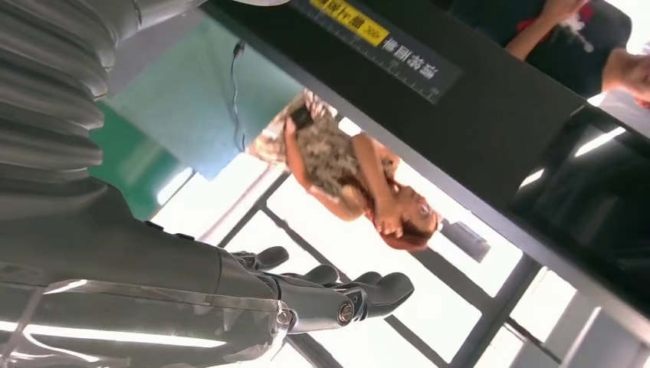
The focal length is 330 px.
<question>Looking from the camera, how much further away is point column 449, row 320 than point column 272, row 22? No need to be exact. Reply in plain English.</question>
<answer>Point column 449, row 320 is 245 centimetres farther back.</answer>
